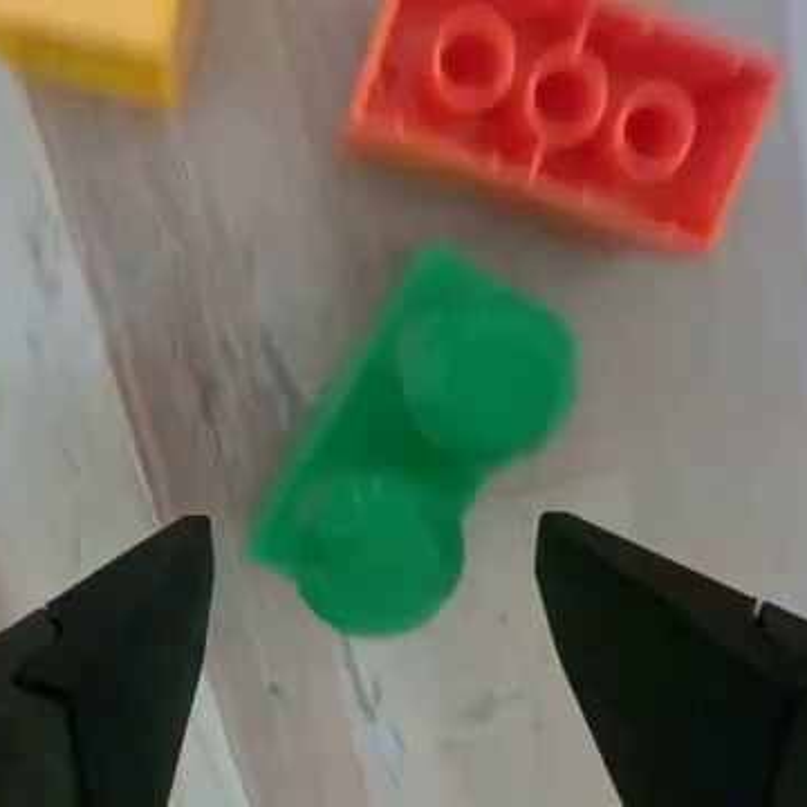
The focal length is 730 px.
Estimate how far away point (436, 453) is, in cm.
12.1
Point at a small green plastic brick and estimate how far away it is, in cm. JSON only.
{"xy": [447, 400], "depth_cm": 10.8}
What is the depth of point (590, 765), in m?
0.168
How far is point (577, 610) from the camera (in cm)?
9.3
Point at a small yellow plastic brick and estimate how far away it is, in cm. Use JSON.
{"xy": [95, 43], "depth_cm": 10.0}
